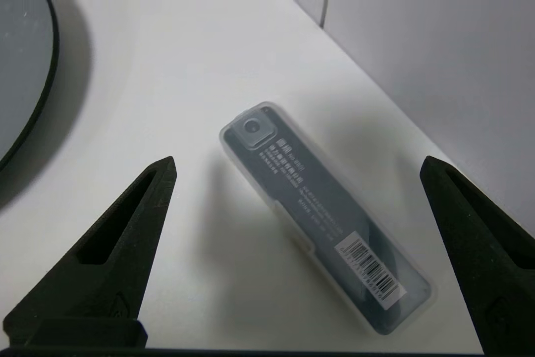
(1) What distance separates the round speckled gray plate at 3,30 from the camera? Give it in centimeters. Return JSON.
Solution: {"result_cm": 20.5}
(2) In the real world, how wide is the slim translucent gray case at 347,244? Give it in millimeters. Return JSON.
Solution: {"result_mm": 31}
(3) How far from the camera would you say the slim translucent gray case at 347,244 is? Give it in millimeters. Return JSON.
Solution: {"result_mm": 141}
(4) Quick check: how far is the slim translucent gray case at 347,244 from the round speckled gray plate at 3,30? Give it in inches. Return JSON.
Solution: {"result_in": 9.7}
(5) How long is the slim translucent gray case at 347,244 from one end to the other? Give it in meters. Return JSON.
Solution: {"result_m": 0.119}
